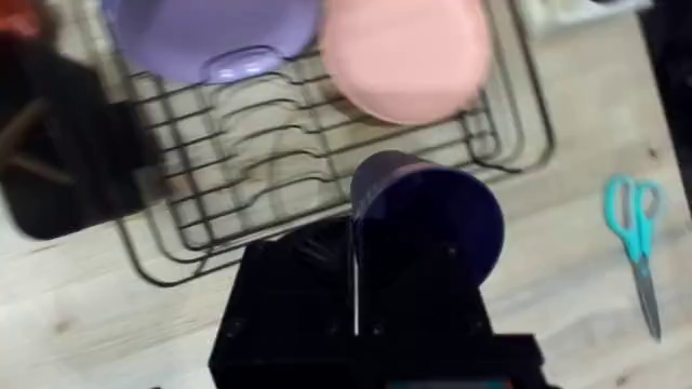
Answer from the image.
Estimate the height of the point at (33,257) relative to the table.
~0 millimeters
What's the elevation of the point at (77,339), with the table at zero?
~0 millimeters
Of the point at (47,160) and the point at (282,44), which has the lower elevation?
the point at (282,44)
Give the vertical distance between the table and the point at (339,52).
~34 millimeters
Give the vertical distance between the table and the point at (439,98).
~34 millimeters
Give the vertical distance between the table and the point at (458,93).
~40 millimeters
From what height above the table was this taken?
~445 millimeters
